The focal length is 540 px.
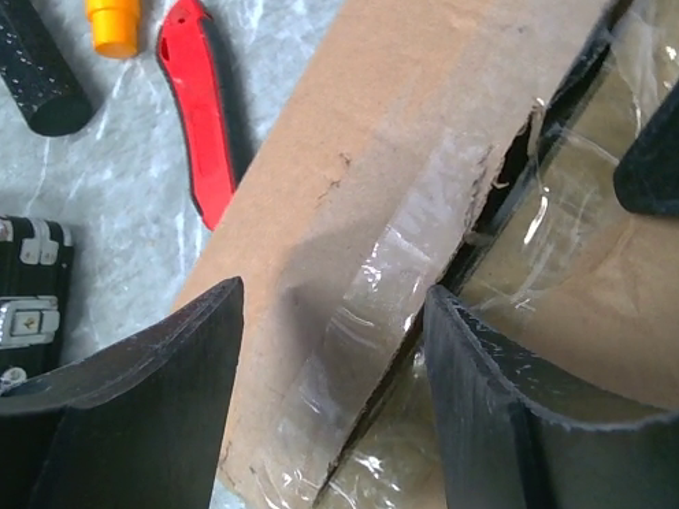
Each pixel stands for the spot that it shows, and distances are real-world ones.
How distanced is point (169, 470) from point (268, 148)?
11.2cm

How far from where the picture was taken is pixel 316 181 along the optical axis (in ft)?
0.56

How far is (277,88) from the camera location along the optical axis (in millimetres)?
302

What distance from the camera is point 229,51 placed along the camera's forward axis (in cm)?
31.6

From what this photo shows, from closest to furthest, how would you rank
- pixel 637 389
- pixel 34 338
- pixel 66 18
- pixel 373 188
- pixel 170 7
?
pixel 637 389 → pixel 373 188 → pixel 34 338 → pixel 170 7 → pixel 66 18

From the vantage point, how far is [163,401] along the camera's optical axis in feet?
0.30

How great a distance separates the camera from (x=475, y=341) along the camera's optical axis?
3.92 inches

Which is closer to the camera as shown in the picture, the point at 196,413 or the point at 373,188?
the point at 196,413

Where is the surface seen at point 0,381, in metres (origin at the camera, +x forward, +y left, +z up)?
(0.298, 0.185, -0.069)

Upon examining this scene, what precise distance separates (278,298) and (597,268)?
9.6cm

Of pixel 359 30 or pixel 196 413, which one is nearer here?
pixel 196 413

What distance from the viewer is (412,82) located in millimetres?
163

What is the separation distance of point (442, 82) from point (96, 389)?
128mm

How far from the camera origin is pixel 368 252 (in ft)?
0.54

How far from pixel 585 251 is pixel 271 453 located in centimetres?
11.2

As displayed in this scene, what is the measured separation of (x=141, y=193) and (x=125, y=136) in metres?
0.04

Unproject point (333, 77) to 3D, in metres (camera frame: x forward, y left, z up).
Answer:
(0.173, 0.002, 0.058)

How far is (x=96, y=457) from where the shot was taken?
69 mm

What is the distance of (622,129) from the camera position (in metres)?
0.15

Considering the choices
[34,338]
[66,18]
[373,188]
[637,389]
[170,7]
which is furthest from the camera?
[66,18]

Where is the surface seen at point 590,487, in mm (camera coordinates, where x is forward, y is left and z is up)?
(52, -24, -23)

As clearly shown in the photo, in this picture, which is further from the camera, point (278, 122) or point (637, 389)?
point (278, 122)

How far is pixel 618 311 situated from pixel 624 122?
5.4 cm
